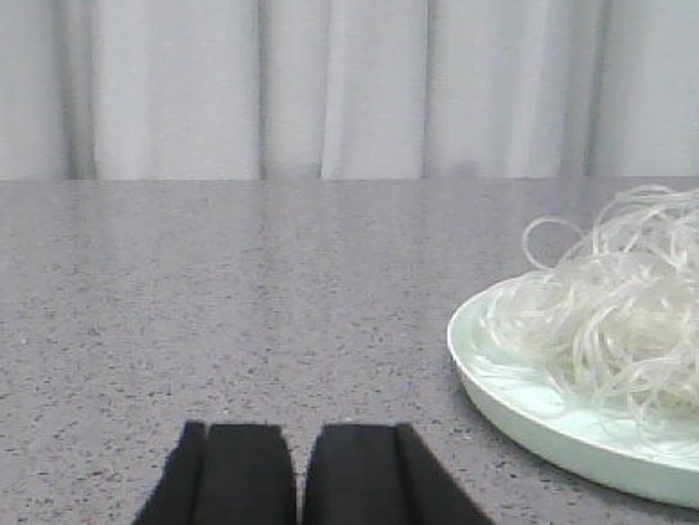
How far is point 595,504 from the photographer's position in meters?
0.287

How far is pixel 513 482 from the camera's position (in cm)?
29.7

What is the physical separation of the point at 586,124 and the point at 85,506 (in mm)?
583

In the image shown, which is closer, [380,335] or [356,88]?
[380,335]

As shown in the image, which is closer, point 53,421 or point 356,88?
point 53,421

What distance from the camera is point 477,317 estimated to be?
395 mm

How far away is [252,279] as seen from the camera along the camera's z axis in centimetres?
48.7

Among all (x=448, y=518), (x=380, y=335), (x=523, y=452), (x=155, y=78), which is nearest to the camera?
(x=448, y=518)

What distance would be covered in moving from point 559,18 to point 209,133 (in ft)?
0.934

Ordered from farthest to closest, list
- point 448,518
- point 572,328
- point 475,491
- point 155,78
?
point 155,78, point 572,328, point 475,491, point 448,518

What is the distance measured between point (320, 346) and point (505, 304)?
0.086m

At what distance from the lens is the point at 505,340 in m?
0.376

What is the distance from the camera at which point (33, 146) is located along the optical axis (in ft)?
2.319

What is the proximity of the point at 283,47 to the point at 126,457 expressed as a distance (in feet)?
1.535

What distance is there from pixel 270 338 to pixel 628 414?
0.162 meters

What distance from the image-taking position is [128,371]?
14.71 inches

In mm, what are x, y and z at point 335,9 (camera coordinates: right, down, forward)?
(-11, -191, 671)

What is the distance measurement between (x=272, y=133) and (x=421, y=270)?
0.887ft

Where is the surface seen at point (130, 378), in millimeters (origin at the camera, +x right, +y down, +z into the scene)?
(-92, 49, 366)

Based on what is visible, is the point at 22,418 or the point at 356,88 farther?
the point at 356,88

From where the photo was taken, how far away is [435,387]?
1.197ft

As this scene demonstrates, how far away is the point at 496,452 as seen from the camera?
0.316 metres

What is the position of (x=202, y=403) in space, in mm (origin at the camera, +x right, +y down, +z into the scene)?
(-59, 56, 347)
